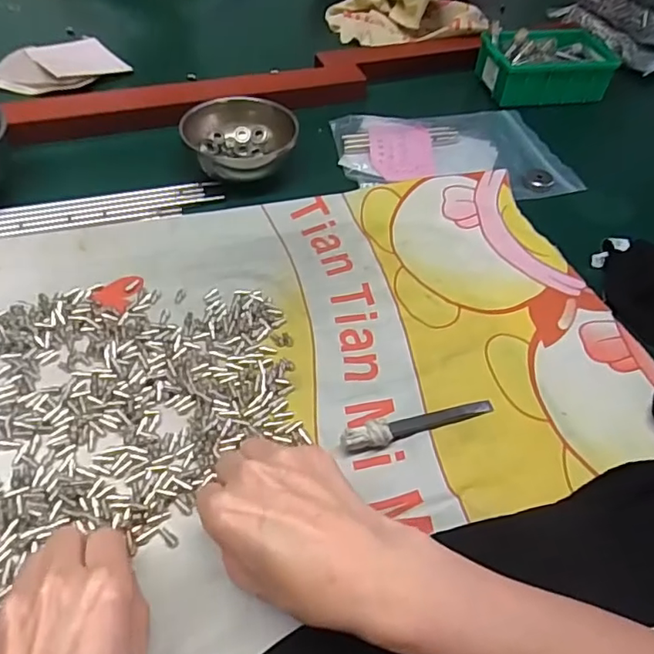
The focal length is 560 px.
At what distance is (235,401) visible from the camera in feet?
1.239

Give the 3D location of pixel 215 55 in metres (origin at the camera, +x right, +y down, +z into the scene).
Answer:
(-0.195, -0.474, 0.968)

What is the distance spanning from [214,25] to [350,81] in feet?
1.474

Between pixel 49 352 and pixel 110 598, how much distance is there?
21.2 centimetres

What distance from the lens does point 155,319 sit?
423mm

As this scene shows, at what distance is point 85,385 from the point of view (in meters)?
0.382

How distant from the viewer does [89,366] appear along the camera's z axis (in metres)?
0.394

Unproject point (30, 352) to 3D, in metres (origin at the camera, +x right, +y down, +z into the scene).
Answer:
(-0.208, 0.018, 0.396)

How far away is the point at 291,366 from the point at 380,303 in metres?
0.094

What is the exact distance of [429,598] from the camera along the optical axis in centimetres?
23.4

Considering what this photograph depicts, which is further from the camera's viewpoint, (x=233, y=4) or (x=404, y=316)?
(x=233, y=4)

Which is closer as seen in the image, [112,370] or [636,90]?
[112,370]

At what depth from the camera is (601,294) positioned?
1.513ft

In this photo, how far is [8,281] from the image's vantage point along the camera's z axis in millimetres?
436

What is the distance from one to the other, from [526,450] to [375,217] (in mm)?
243

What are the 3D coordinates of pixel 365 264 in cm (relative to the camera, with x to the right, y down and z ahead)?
(3.3, -5.4, 47.5)

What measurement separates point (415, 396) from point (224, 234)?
219 mm

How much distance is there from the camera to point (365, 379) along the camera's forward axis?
0.401 metres

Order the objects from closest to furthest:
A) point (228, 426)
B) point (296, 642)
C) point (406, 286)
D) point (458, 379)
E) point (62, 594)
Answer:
point (62, 594)
point (296, 642)
point (228, 426)
point (458, 379)
point (406, 286)

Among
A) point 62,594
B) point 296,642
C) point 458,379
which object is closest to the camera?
point 62,594

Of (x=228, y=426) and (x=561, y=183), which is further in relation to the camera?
(x=561, y=183)

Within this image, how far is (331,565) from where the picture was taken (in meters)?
0.243

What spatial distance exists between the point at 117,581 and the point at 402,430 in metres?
0.195
